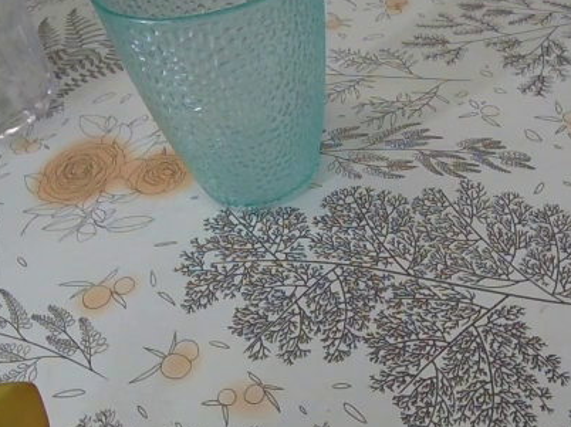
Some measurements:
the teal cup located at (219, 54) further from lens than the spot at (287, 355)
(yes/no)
No

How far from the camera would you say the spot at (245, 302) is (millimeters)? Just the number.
208

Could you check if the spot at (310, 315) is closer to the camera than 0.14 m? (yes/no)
No

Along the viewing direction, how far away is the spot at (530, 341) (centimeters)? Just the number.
18.0

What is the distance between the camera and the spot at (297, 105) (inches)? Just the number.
7.6

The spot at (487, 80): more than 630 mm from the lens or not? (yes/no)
No

